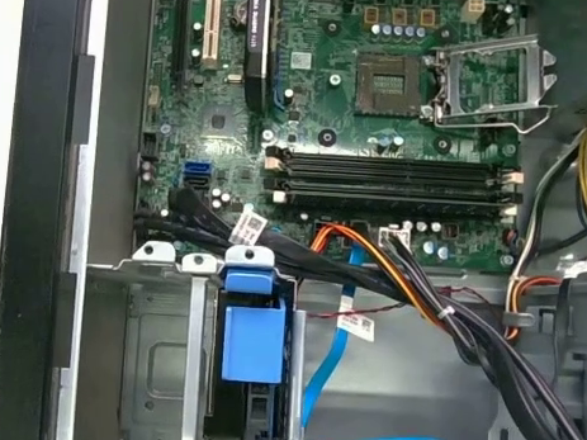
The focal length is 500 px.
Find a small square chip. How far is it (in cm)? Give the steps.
Position in the image: (388, 80)
Endpoints: (356, 85), (420, 85)
Size in the image = 420 − 356 = 64 px
True size ≈ 4.1 cm
Distance = focal length × true size ÷ size in the image = 500 × 4.1 ÷ 64 = 32.0 cm
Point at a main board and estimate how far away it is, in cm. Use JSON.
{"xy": [312, 137], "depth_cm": 32.6}
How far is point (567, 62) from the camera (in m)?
0.29
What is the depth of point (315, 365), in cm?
32.4
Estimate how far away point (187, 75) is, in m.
0.33
